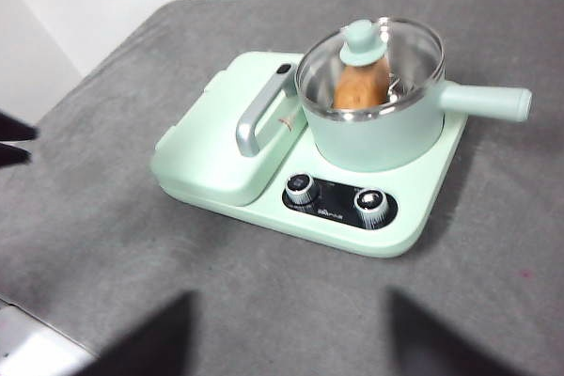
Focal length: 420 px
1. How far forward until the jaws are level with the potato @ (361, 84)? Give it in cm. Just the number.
36
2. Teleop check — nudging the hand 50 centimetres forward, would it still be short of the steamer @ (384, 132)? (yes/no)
No.
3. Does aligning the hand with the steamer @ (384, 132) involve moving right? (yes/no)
Yes.
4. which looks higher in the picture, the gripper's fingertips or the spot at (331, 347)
The gripper's fingertips.
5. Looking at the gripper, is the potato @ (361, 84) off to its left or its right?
right
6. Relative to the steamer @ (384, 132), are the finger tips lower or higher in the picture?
Lower.
